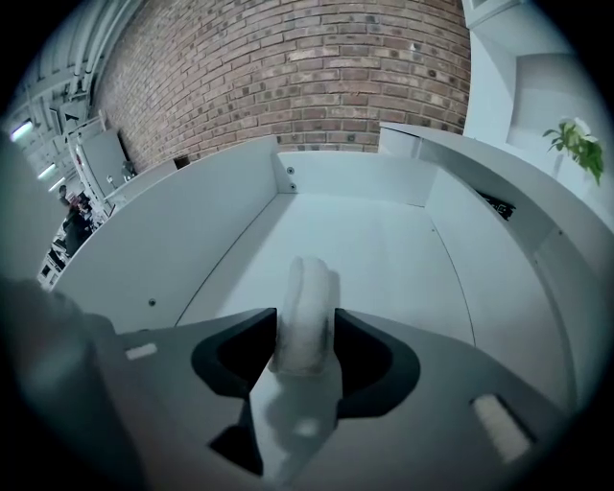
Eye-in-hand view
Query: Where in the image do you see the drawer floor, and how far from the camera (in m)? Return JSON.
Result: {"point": [394, 240], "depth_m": 0.17}
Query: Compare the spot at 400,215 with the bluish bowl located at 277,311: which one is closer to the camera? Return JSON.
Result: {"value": null}
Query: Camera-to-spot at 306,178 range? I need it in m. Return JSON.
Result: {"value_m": 0.26}
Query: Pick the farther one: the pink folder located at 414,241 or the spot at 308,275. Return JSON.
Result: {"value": null}
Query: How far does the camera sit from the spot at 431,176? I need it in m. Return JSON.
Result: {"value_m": 0.19}
